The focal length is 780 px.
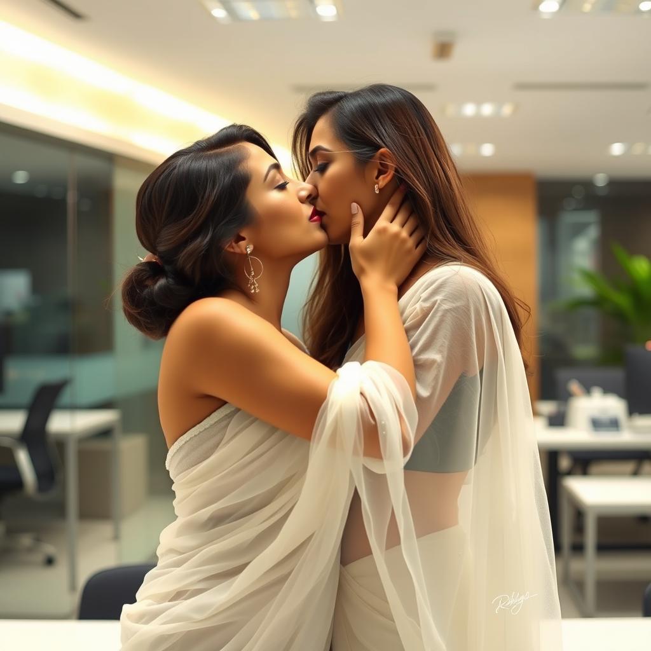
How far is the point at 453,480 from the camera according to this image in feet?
4.59

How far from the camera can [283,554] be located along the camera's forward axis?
1.31 metres

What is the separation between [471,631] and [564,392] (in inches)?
186

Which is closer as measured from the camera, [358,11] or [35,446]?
[358,11]

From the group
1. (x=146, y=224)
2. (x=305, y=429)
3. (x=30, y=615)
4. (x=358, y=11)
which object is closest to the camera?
(x=305, y=429)

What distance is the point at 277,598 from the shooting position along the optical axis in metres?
1.31

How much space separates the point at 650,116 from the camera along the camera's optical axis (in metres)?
5.88

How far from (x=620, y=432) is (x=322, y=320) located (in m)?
3.46

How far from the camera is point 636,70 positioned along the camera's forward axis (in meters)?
4.60

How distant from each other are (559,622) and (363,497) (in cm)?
44

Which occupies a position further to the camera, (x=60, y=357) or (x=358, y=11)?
(x=60, y=357)

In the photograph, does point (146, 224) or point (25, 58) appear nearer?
point (146, 224)

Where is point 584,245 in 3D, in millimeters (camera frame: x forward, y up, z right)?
(9250, 949, 3056)

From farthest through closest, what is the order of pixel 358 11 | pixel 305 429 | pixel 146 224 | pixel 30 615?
pixel 30 615 > pixel 358 11 > pixel 146 224 > pixel 305 429

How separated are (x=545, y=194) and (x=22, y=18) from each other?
273 inches

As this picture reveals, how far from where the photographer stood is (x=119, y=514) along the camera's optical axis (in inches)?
197

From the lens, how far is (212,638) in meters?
1.34

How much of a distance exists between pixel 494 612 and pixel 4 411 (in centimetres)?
339

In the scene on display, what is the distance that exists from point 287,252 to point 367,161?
231 mm

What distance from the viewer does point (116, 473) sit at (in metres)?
5.00

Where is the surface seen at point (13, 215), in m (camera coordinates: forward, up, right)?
(4.01, 0.56, -1.59)

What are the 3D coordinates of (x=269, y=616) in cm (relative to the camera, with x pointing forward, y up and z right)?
(132, -49, -9)

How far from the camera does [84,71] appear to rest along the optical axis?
444 cm
